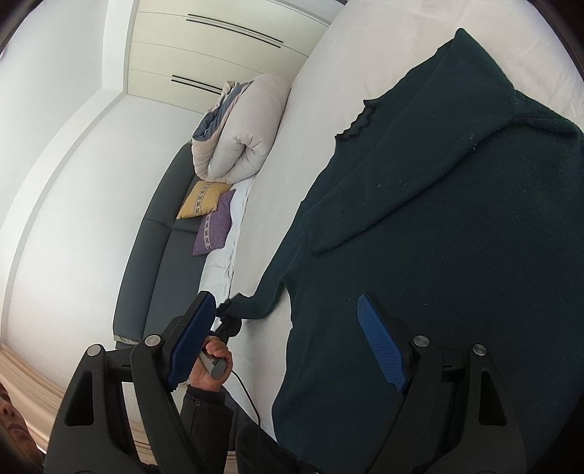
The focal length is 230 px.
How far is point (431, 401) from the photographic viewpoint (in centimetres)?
4.5

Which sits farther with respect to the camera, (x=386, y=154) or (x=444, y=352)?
(x=386, y=154)

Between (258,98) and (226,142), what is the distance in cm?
38.1

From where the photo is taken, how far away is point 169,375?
0.06 meters

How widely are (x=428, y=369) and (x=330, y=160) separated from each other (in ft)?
1.86

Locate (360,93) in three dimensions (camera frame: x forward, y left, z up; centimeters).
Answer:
(47.6, -19.8, 38.2)

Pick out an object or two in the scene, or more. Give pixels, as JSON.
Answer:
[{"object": "dark green sweater", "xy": [438, 255]}, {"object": "sofa", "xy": [146, 263]}]

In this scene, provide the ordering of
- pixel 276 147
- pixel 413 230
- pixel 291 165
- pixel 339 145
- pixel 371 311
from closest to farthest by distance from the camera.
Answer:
1. pixel 371 311
2. pixel 413 230
3. pixel 339 145
4. pixel 291 165
5. pixel 276 147

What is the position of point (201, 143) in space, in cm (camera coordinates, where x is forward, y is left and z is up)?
(147.3, 60.8, 70.7)

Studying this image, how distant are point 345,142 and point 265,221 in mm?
566

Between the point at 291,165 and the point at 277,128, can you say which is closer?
the point at 291,165

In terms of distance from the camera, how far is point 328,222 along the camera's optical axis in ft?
1.49

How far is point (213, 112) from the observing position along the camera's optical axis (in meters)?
1.59

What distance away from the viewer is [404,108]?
299mm

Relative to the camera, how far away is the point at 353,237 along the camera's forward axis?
37.6 centimetres

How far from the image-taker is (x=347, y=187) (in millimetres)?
417

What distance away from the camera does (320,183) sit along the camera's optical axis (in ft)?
1.77

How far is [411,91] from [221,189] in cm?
168.5
